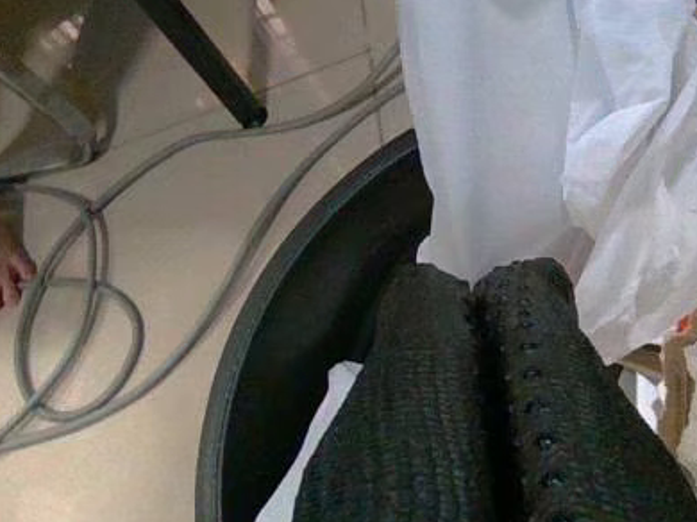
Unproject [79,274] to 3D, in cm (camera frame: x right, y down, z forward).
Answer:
(-25.2, 1.2, 71.1)

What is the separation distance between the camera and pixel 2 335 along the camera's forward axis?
0.717 m

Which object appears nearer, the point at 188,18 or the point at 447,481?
the point at 447,481

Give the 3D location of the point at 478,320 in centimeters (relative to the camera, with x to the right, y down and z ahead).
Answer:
(1.5, 0.7, 8.4)

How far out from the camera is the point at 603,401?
0.063m

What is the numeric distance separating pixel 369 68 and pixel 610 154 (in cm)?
58.7

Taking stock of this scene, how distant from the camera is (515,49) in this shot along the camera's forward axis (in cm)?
10.4

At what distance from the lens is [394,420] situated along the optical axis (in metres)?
0.063

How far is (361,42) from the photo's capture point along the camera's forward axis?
0.693m

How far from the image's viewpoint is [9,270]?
0.735 m

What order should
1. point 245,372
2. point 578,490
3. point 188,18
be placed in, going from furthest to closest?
point 188,18, point 245,372, point 578,490

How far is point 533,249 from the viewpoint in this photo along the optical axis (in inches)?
4.39

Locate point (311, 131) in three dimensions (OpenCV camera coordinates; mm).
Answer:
(-33, -120, 668)

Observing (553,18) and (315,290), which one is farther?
(315,290)

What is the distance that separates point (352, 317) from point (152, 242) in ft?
1.424

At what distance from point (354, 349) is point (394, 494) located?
9.68 inches

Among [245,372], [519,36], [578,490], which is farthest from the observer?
[245,372]

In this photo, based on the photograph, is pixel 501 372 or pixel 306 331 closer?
pixel 501 372

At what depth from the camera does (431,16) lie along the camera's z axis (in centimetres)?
10.2

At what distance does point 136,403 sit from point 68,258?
7.72 inches

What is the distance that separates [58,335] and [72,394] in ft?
0.222

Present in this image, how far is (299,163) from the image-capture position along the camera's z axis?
65.5cm

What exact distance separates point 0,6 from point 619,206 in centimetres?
110.2
